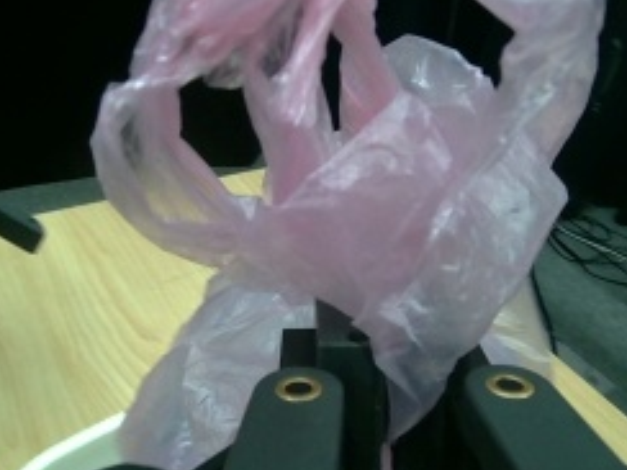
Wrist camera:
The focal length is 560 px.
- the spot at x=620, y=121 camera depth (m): 1.78
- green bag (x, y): can't see any green bag
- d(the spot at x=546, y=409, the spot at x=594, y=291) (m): 1.88
